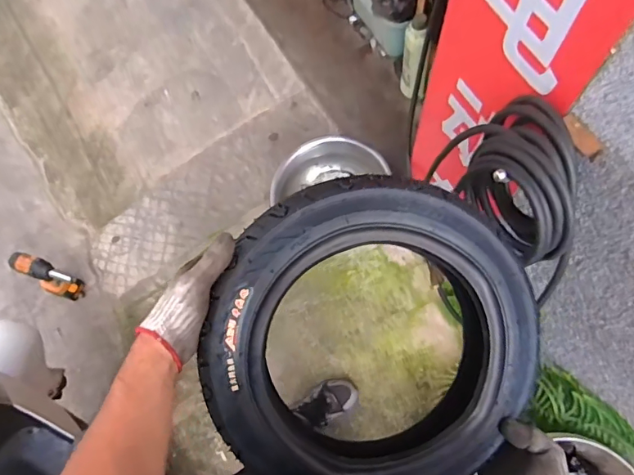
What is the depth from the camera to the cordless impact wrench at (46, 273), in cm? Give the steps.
Edges: (10, 256), (84, 296)
Physical size across the view: about 28.0 cm
Size in the image = sqrt((84 - 10)^2 + (296 - 256)^2) = 84 px
Focal length: about 480 px
Depth = focal length * physical size / size in the image = 480 * 28.0 / 84 = 160.0 cm
